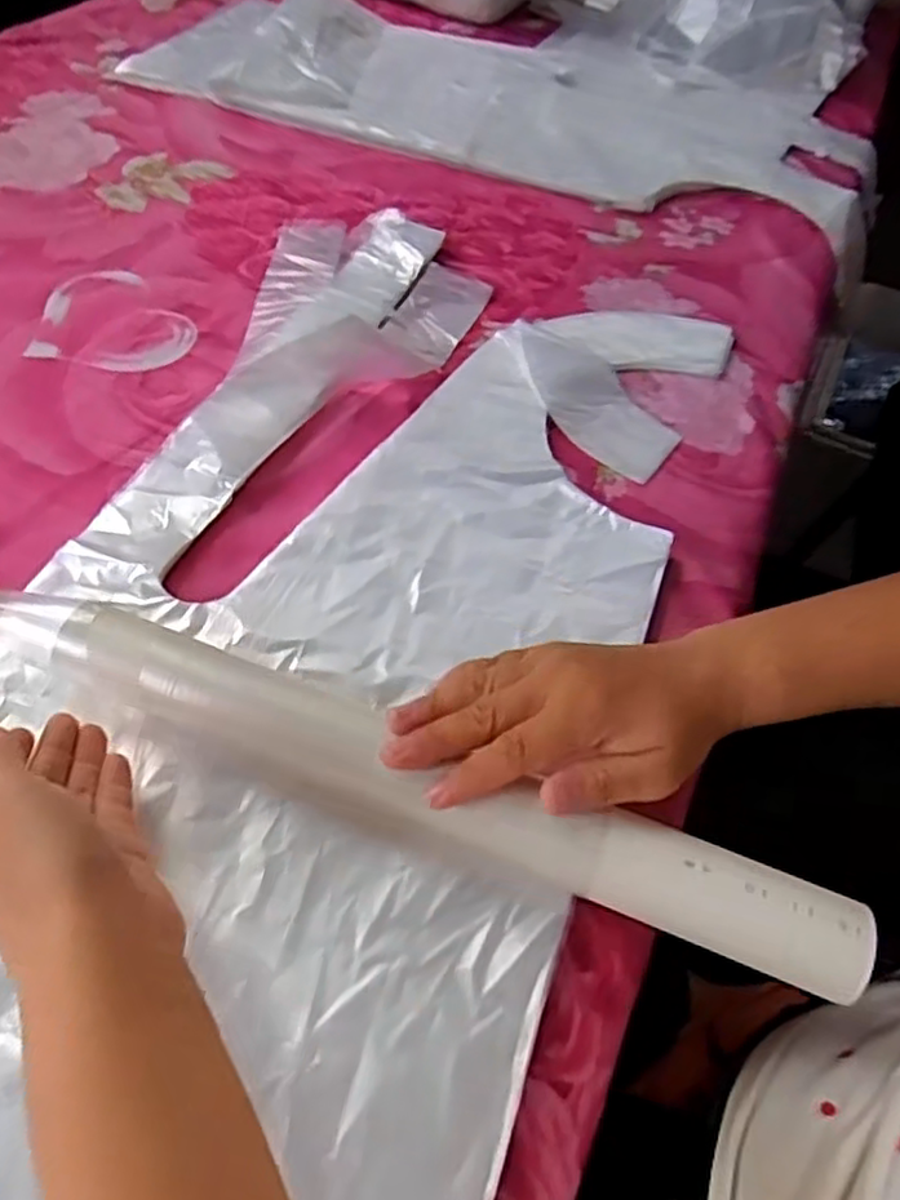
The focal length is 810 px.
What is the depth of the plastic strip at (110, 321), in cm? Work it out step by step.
Opposite edges: (42, 309), (197, 335)
Actual size ~ 11.6 cm
Size in pixels = sqrt((197 - 42)**2 + (335 - 309)**2) = 157 px
Distance = focal length * actual size / size in pixels = 810 * 11.6 / 157 = 59.8 cm
